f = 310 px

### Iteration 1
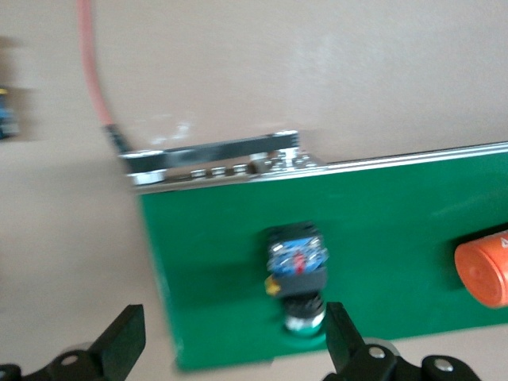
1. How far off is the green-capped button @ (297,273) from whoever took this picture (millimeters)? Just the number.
215

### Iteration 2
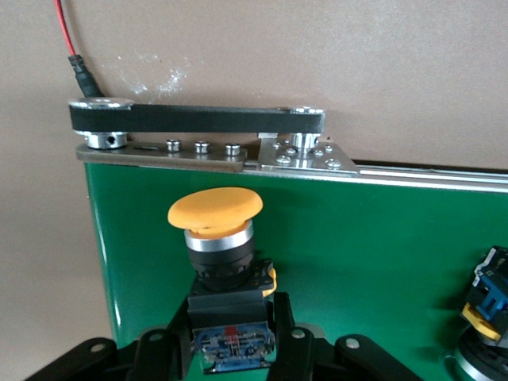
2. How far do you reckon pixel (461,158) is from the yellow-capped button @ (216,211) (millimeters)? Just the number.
178
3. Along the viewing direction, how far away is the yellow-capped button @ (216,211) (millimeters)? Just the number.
128
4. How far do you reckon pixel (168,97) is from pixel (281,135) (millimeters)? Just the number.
82
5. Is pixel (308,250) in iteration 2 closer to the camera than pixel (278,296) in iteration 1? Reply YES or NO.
YES.
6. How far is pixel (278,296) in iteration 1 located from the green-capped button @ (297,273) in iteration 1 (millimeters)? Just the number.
25
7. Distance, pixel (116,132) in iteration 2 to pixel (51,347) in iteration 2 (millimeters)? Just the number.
259
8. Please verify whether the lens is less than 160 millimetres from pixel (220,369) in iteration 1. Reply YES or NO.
NO.
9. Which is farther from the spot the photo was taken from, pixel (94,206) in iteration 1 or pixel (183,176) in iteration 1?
pixel (94,206) in iteration 1
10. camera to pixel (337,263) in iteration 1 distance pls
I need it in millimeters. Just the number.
231
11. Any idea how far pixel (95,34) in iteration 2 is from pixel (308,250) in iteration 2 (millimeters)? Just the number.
180
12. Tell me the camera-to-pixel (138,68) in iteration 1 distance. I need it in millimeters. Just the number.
246
